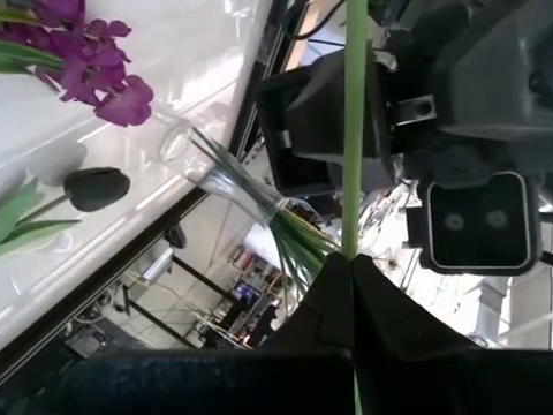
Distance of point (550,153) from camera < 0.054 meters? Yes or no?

no

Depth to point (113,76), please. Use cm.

approx. 21.2 centimeters

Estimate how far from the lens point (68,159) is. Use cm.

approx. 30.5 centimeters

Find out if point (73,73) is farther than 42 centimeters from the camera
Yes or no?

no

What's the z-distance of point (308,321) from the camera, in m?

approx. 0.067 meters

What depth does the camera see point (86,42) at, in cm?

approx. 19.1 centimeters

